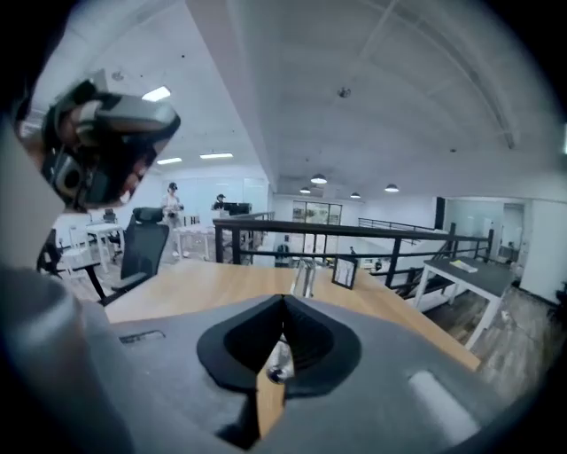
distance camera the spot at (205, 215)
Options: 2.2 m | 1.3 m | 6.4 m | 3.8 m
2.2 m
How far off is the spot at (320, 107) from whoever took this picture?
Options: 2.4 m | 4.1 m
2.4 m
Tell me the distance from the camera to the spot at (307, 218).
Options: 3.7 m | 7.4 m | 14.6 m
7.4 m
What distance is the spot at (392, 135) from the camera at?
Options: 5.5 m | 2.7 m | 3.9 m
2.7 m
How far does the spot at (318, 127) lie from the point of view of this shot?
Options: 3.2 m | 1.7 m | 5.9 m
3.2 m
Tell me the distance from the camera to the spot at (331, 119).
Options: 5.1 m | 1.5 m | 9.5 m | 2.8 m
2.8 m
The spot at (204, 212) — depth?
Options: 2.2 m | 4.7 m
2.2 m
